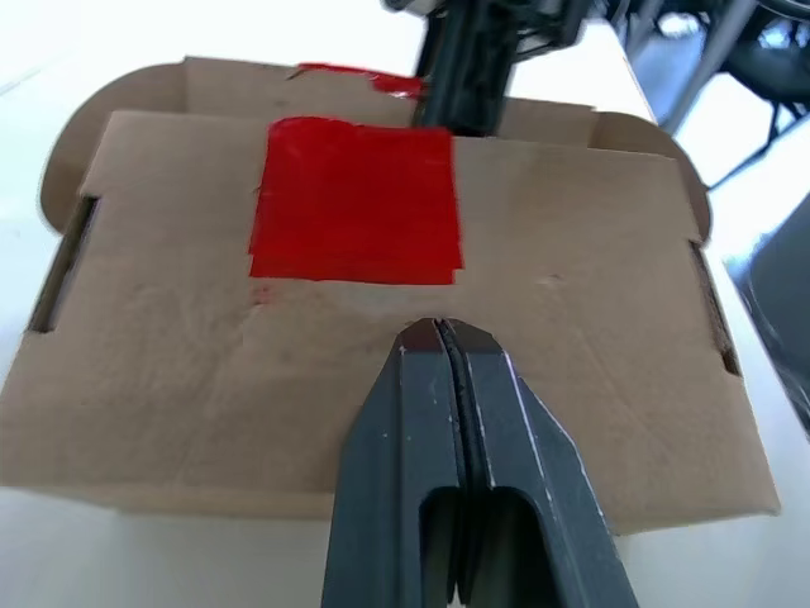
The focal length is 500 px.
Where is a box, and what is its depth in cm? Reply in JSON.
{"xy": [179, 383], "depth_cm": 9.3}
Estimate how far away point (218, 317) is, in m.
0.10
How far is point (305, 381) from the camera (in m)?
0.09
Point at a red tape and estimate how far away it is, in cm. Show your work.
Pixel: (358, 205)
Edges: (260, 196), (456, 206)
Apparent size = √((456 - 260)² + (206 - 196)²) = 196 px
True size ≈ 4.4 cm
Distance = focal length × true size / apparent size = 500 × 4.4 / 196 = 11.2 cm
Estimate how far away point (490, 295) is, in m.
0.11
